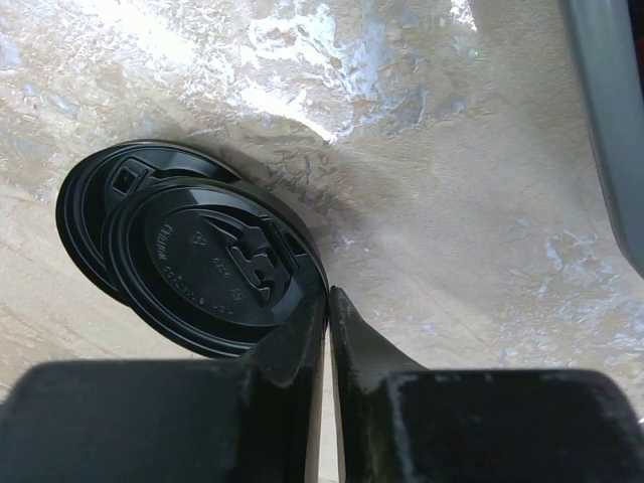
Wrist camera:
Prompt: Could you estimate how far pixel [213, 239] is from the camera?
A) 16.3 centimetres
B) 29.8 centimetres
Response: A)

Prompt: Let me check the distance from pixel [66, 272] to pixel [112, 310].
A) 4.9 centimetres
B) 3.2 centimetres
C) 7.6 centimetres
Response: B)

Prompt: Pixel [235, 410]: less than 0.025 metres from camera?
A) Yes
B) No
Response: B)

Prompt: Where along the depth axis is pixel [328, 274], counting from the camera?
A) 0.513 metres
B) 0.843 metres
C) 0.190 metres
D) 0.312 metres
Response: C)

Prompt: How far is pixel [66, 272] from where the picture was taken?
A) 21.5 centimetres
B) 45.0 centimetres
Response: A)

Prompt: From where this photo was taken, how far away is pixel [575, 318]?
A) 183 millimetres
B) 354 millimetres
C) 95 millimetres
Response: A)

